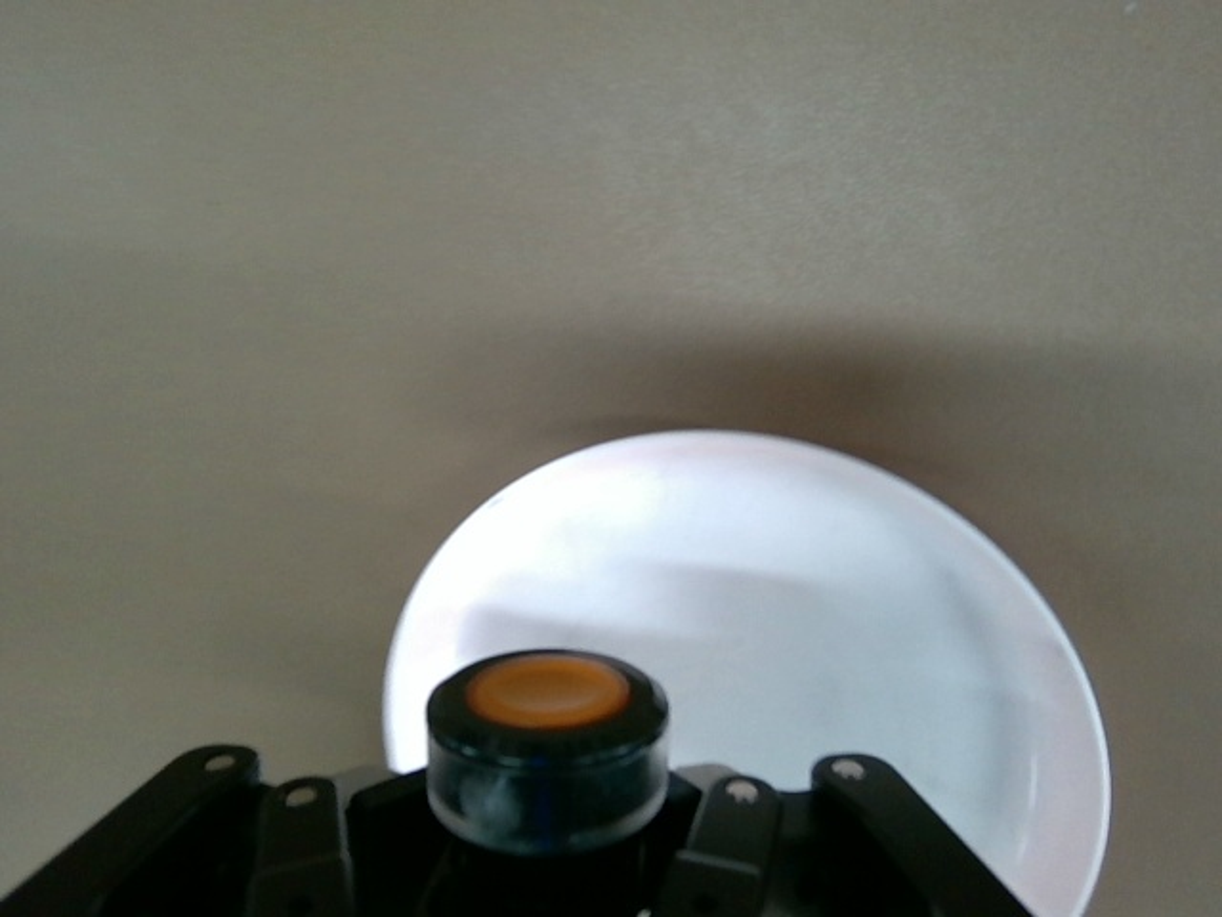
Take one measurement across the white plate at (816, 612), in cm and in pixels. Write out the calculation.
Physical size ~ 17.1 cm
Opposite edges: (428, 566), (1098, 719)
Size in the image = sqrt((1098 - 428)**2 + (719 - 566)**2) = 687 px
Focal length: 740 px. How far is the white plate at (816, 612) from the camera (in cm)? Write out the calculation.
Depth = focal length * physical size / size in the image = 740 * 17.1 / 687 = 18.4 cm
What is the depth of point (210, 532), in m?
0.231
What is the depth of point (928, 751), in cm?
19.0
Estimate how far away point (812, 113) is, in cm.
16.5
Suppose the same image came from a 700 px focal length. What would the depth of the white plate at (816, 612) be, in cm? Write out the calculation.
Depth = focal length * physical size / size in the image = 700 * 17.1 / 687 = 17.4 cm
